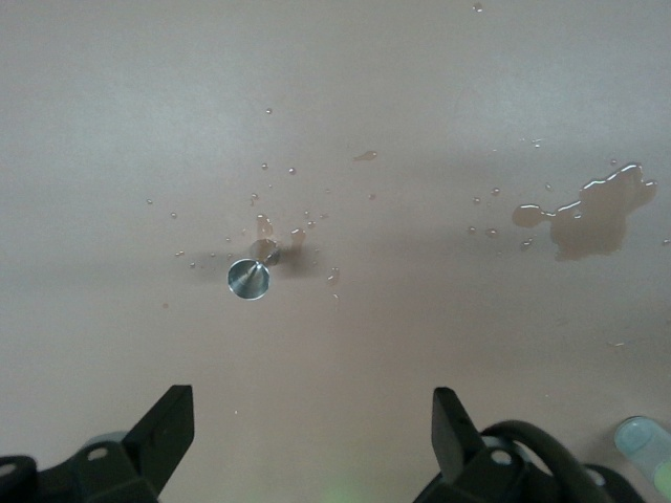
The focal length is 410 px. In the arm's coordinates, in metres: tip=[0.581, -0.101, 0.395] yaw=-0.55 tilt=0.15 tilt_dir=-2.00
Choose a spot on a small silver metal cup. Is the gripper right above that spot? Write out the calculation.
Small silver metal cup: at (251, 279)
Going straight down, the gripper lands at: (325, 233)
Error right in the image ≈ -0.084 m
Error up in the image ≈ -0.032 m
Image right, in the arm's axes = (cos(yaw), sin(yaw)) = (cos(-0.55), sin(-0.55)) = (0.853, -0.523)
Image up, in the arm's axes = (-sin(yaw), cos(yaw)) = (0.523, 0.853)
Move = error right · image right + error up · image up = -0.084 · (0.853, -0.523) + (-0.032) · (0.523, 0.853) = (-0.088, 0.017) m
Target = tip + move = (0.581, -0.101) + (-0.088, 0.017) = (0.493, -0.084) m
Distance to move = √((-0.088)² + 0.017²) = 0.090 m
Lined up (within 0.02 m)? 0.090 ≥ 0.02, so no
